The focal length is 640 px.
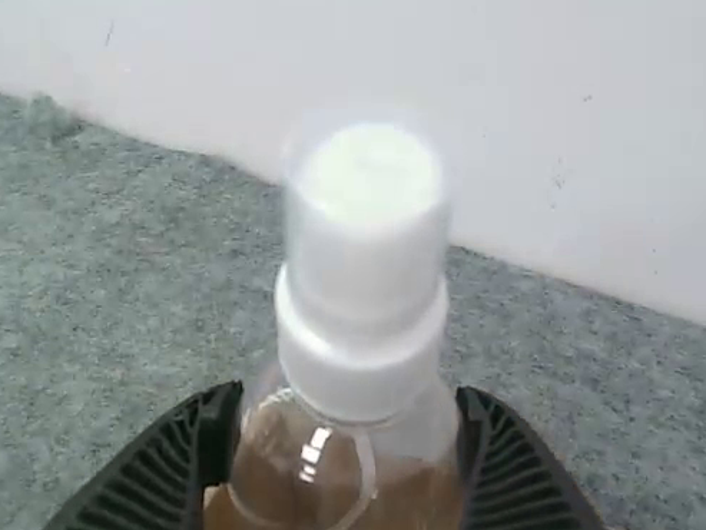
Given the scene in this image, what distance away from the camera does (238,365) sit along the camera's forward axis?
0.748 feet

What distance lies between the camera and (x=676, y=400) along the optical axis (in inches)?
8.96

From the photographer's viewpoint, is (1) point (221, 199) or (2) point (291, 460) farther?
(1) point (221, 199)

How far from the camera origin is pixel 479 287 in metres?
0.265

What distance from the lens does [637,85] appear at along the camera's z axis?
0.218m

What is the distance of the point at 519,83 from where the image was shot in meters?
0.236

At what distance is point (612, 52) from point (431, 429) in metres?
0.158

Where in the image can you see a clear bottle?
(363, 304)

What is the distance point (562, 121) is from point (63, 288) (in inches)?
7.87

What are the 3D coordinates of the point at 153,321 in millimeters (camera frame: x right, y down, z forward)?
(-75, 21, 241)

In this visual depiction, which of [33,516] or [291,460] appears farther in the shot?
[33,516]

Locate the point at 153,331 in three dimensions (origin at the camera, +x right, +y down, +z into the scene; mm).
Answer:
(-74, 25, 238)

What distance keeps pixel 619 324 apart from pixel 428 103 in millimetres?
114

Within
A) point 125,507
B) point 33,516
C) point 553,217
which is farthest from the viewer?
point 553,217

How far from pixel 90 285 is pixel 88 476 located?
0.279ft

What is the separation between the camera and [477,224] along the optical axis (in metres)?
0.280

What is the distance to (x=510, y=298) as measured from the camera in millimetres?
261

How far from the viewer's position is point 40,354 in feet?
0.745
